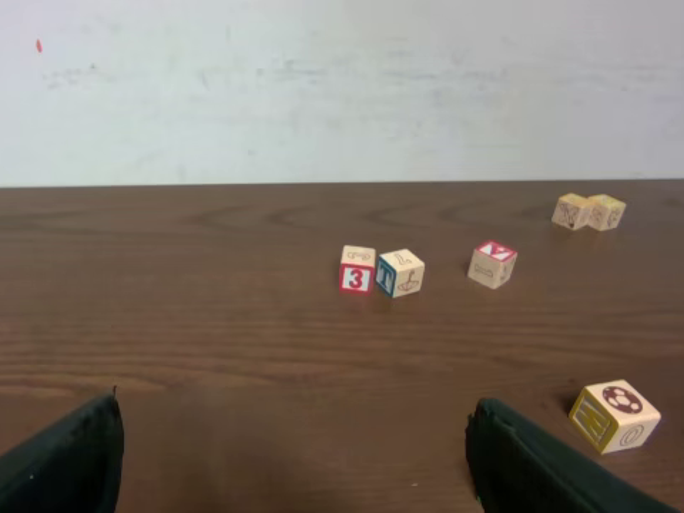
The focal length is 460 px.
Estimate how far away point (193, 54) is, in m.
0.506
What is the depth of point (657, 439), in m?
0.294
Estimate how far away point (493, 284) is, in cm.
42.2
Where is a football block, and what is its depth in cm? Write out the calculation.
Position in the image: (614, 415)
Endpoints: (584, 388), (642, 445)
Apparent size = √((642 − 584)² + (445 − 388)²) = 81 px
Physical size ≈ 4.9 cm
Distance from the camera = focal length × physical size / apparent size = 460 × 4.9 / 81 = 27.8 cm
